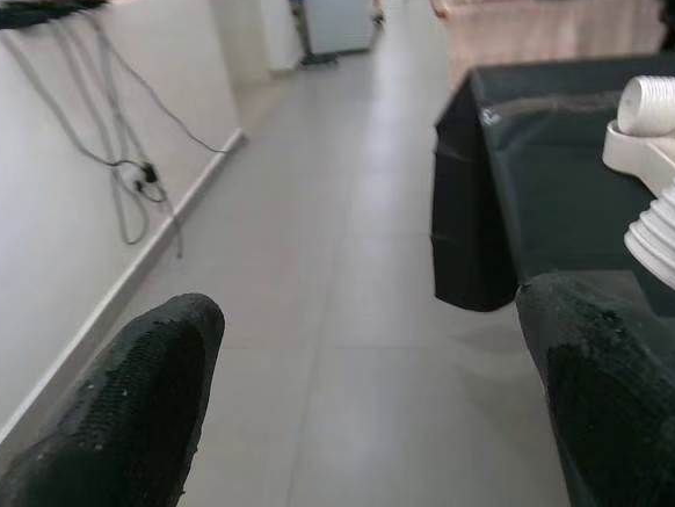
- For point <131, 341> and point <662, 111>, whose distance to the camera is larger?
A) point <131, 341>
B) point <662, 111>
- B
- please estimate depth for point <575, 12>
A) 823.3 cm
B) 227.7 cm
C) 119.7 cm
D) 433.0 cm
- C
- Report the depth value at point <166, 377>.
A) 4.4 cm
B) 20.3 cm
C) 7.3 cm
D) 12.2 cm
- C
- Tell me by how much point <663, 46> is farther from the camera than point <450, 178>.
A) 20.0 cm
B) 40.9 cm
- A
- Please determine how far apart point <470, 31> and point <166, 377> are.
A) 65.9 cm
B) 294.8 cm
C) 139.4 cm
- C
- So how far is point <663, 46> from point <575, 12>?
A) 100.6 cm
B) 24.2 cm
C) 49.3 cm
- B
- Taking depth into account, what's the distance between point <662, 111> and point <131, 341>?
A) 25.1 cm
B) 77.7 cm
C) 44.2 cm
- C
- How far does point <470, 31> lie from the point of view of this shot?
A) 479.4 cm
B) 126.5 cm
C) 246.3 cm
- B
